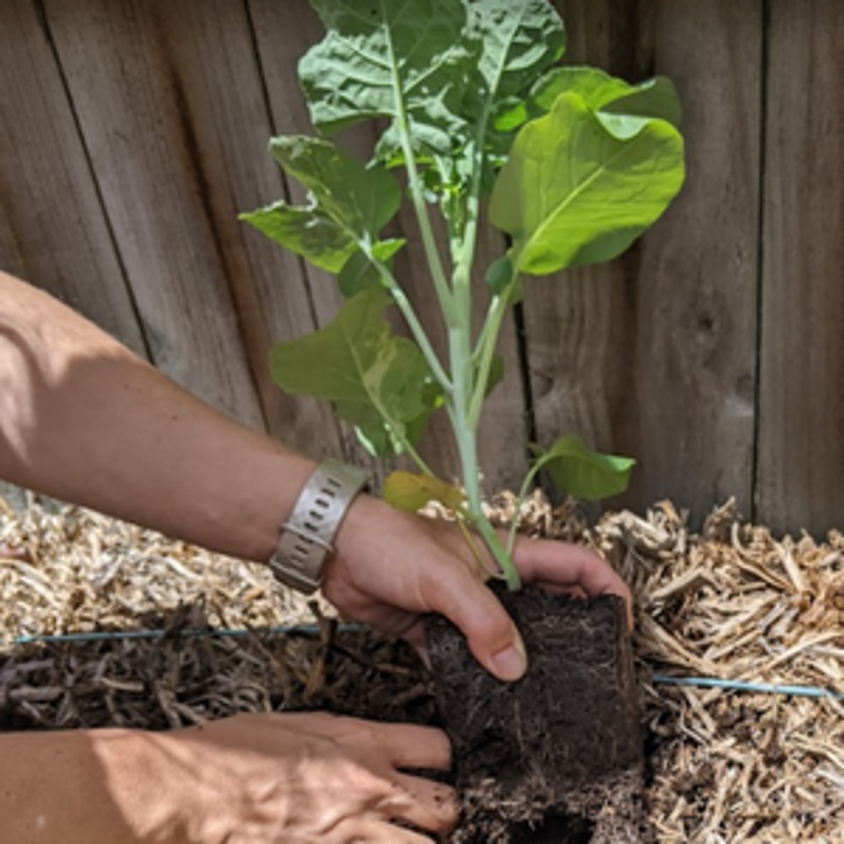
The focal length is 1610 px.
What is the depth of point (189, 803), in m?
0.742
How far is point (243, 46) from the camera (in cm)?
83.2
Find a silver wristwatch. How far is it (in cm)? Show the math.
Pixel: (316, 524)
Edges: (288, 583), (344, 462)
Size in pixels = √((344 − 288)² + (583 − 462)²) = 133 px
Physical size ≈ 6.5 cm
Distance from the camera = focal length × physical size / size in pixels = 1610 × 6.5 / 133 = 78.7 cm
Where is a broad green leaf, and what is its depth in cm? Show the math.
Pixel: (583, 187)
Edges: (496, 226), (679, 139)
Size in pixels = √((679 − 496)² + (226 − 139)²) = 203 px
Physical size ≈ 8.6 cm
Distance from the camera = focal length × physical size / size in pixels = 1610 × 8.6 / 203 = 68.2 cm
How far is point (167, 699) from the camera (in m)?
0.843
